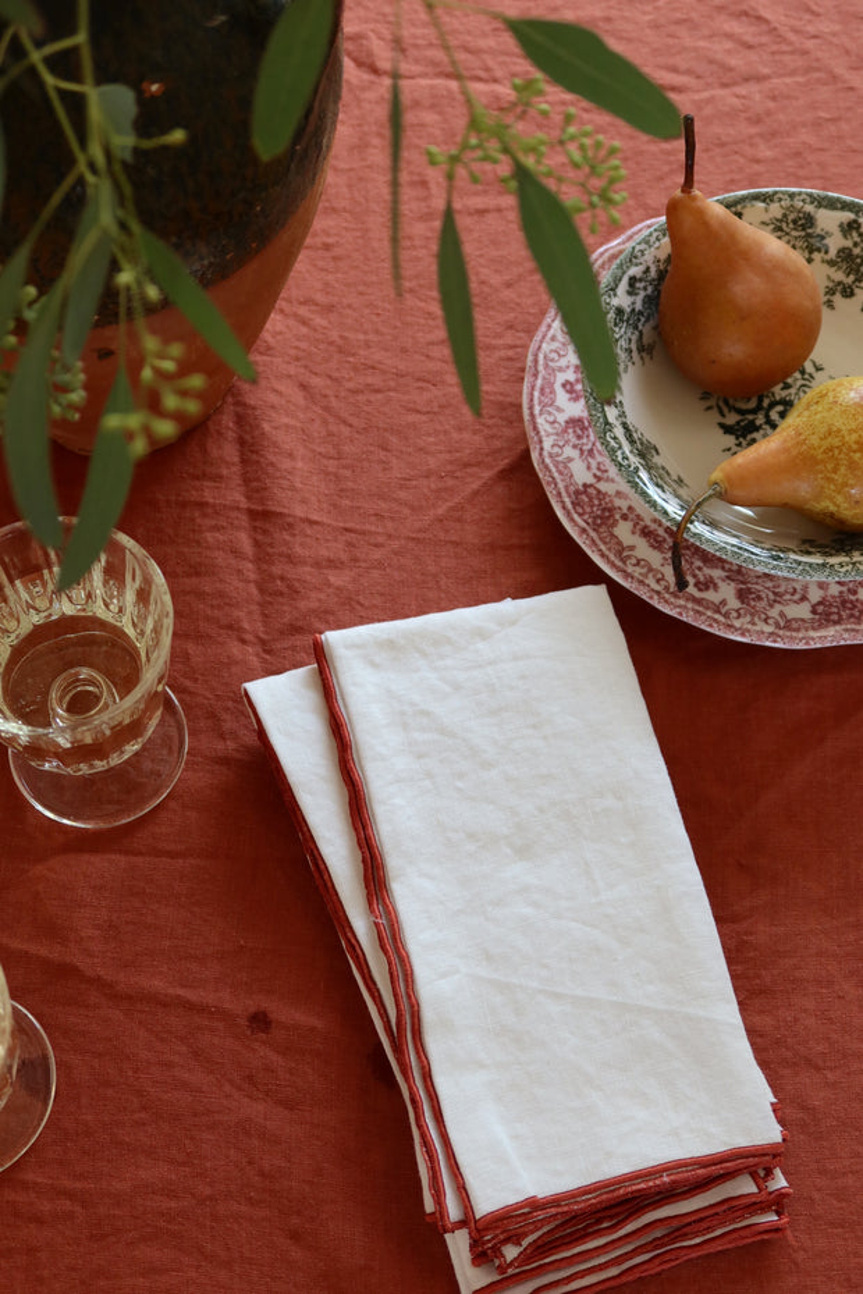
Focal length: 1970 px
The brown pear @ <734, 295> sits 79 cm from the camera.
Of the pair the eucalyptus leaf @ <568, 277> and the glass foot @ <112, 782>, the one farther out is the glass foot.
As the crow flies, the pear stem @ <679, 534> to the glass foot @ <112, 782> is 24 cm.
